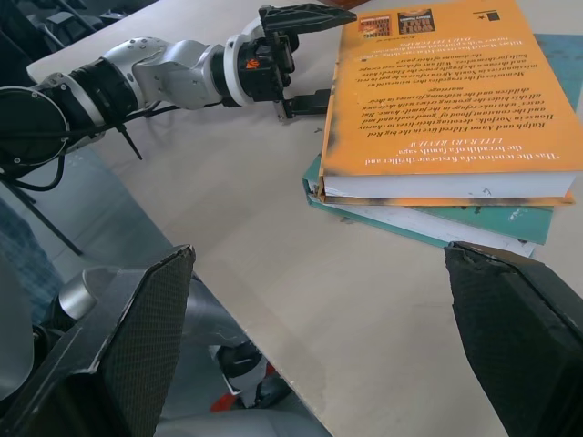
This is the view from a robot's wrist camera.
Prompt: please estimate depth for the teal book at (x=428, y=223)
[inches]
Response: around 9.7 in

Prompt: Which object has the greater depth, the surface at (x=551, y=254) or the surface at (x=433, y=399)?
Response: the surface at (x=551, y=254)

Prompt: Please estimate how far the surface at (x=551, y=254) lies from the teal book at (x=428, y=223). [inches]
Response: around 3.2 in

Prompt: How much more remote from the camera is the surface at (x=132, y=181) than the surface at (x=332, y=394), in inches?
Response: around 6.4 in

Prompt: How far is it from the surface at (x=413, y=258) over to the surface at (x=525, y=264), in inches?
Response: around 7.2 in

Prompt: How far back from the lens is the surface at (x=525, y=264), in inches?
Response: around 2.9 in

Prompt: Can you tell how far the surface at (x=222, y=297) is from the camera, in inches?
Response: around 10.5 in

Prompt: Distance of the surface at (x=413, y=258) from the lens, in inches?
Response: around 10.0 in

